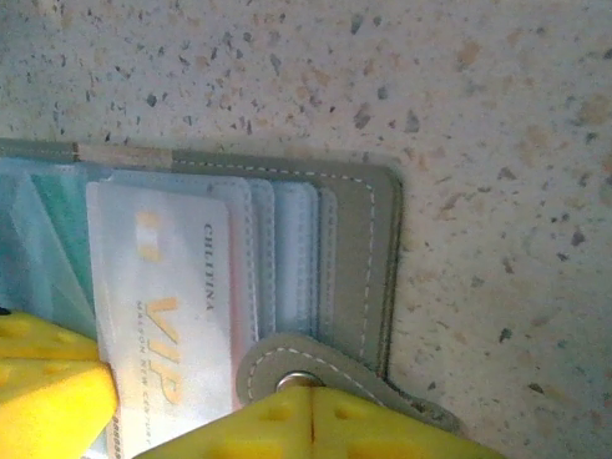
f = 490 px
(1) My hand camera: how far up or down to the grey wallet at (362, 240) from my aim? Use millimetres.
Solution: up 31 mm
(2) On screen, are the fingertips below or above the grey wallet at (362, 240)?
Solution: below
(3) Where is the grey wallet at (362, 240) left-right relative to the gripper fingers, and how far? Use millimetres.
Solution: right 9 mm
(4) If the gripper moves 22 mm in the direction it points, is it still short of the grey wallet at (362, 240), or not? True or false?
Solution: false
